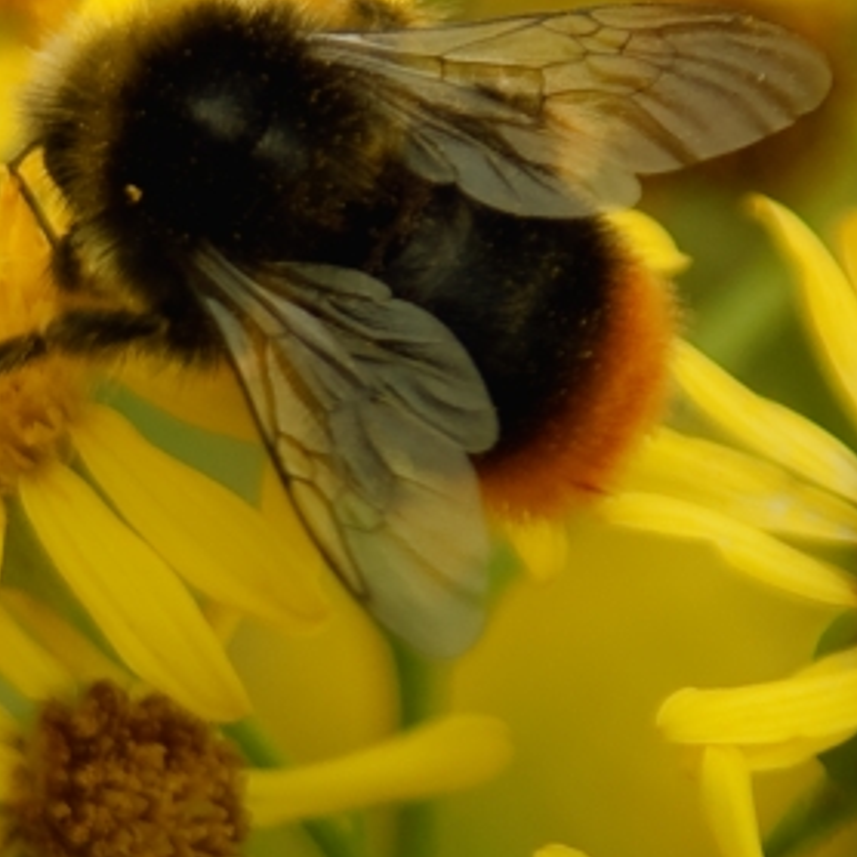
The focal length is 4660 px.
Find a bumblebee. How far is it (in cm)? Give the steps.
Location: (389, 248)
Edge pixels: (57, 254), (827, 87)
Apparent span = √((827 − 57)² + (254 − 87)²) = 788 px
True span ≈ 1.9 cm
Depth = focal length × true span / apparent span = 4660 × 1.9 / 788 = 11.2 cm
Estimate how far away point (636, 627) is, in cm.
14.7
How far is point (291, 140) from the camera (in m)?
0.112
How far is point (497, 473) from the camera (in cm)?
10.8
